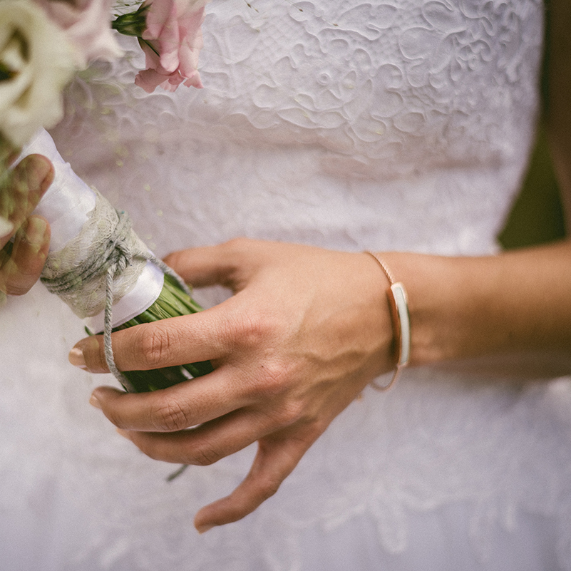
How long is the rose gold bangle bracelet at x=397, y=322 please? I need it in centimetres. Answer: 6cm
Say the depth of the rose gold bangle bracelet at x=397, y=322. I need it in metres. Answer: 0.28m
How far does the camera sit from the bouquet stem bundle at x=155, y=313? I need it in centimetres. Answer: 25cm
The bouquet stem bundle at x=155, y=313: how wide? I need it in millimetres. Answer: 46mm
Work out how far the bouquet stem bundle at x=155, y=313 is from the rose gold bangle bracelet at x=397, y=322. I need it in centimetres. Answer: 12cm
